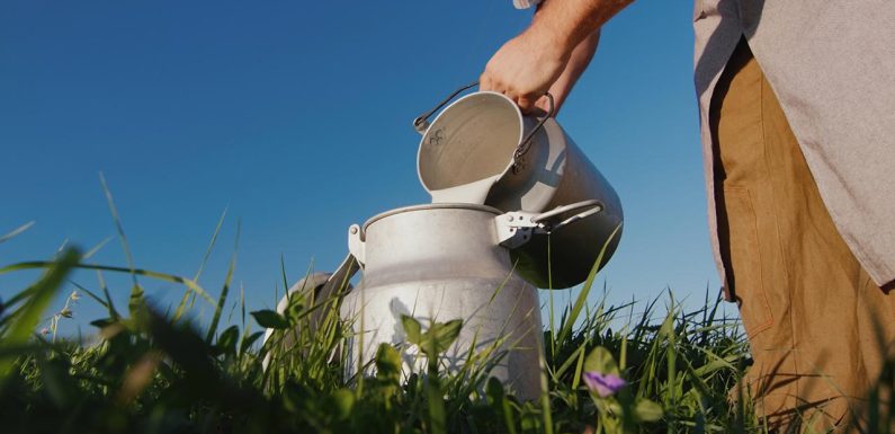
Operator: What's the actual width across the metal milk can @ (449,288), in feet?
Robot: Approximately 0.7 feet
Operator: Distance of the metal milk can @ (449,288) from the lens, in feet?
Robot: Approximately 3.8 feet
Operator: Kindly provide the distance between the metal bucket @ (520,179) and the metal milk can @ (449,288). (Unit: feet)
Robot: Approximately 0.8 feet
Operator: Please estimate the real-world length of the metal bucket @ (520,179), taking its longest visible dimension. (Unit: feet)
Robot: Approximately 1.0 feet
